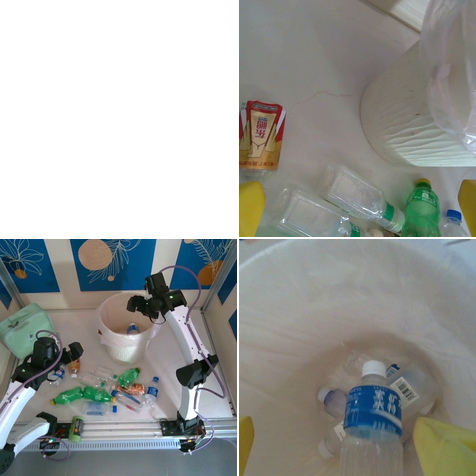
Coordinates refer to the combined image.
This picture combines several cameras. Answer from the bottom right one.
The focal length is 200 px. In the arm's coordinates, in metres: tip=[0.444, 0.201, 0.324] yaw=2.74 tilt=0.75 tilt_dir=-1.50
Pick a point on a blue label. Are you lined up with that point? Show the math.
Blue label: at (373, 411)
Where the gripper would land, going straight down: (376, 410)
Gap right in the picture ≈ -0.004 m
Gap up in the picture ≈ -0.002 m
Picture right, in the arm's axes = (cos(yaw), sin(yaw)) = (cos(2.74), sin(2.74)) = (-0.920, 0.391)
Picture up, in the arm's axes = (-sin(yaw), cos(yaw)) = (-0.391, -0.920)
Move = gap right × picture right + gap up × picture up = -0.004 × (-0.920, 0.391) + (-0.002) × (-0.391, -0.920) = (0.004, 0.000) m
New position = tip + move = (0.444, 0.201) + (0.004, 0.000) = (0.448, 0.201) m
Length of the move = √(0.004² + 0.000²) = 0.004 m
Lined up (within 0.02 m)? 0.004 < 0.02, so yes
